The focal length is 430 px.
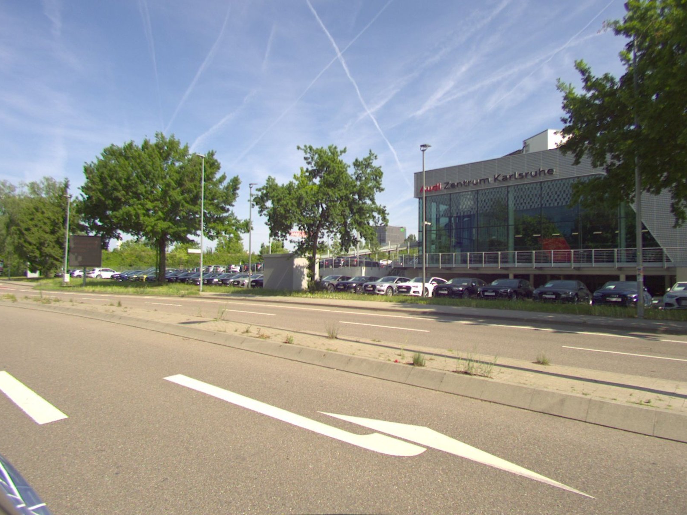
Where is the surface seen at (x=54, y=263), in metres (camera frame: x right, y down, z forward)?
(-37.98, 0.75, 56.22)

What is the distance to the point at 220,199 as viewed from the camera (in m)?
40.0

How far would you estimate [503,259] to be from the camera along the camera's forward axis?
116 ft

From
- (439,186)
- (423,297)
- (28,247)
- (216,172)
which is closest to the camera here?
(423,297)

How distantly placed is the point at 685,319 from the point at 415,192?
31.0 m

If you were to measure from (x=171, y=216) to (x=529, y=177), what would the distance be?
33367 mm

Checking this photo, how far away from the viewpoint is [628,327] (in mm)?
12219

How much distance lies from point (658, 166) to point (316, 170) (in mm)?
17106

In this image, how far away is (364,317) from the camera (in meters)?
14.3

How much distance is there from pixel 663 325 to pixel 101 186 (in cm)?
3828

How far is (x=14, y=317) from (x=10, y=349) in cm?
681

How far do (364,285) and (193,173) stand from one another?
2016cm

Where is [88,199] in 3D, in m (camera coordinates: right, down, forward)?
(-21.57, -4.78, 36.12)

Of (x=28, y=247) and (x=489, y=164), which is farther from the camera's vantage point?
(x=28, y=247)

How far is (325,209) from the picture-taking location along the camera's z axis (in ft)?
89.2

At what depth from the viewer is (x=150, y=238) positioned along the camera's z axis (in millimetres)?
33812

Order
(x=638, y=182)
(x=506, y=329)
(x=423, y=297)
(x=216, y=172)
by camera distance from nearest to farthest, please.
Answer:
(x=506, y=329)
(x=638, y=182)
(x=423, y=297)
(x=216, y=172)

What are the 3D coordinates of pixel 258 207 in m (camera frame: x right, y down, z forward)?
(-4.78, -2.77, 24.15)

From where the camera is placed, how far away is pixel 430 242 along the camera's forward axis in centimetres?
6326

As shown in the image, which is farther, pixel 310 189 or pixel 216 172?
pixel 216 172

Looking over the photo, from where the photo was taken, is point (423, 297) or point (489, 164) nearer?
point (423, 297)

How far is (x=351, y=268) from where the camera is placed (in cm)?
4819

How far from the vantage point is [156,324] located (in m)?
9.88
